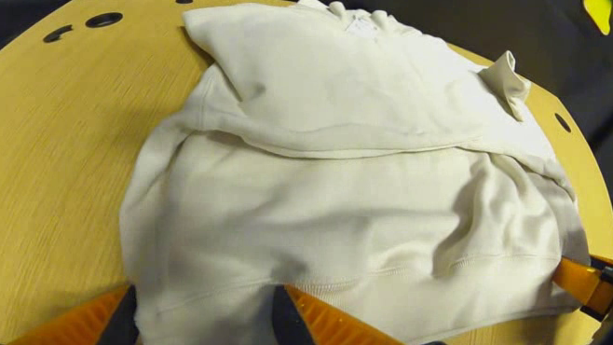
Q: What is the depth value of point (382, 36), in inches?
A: about 15.0 in
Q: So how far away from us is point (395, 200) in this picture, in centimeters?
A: about 20.4 cm
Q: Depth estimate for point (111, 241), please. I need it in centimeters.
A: about 14.1 cm
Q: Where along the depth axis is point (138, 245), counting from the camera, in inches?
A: about 5.5 in
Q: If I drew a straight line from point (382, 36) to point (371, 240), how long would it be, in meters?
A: about 0.343 m
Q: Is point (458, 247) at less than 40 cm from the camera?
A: yes
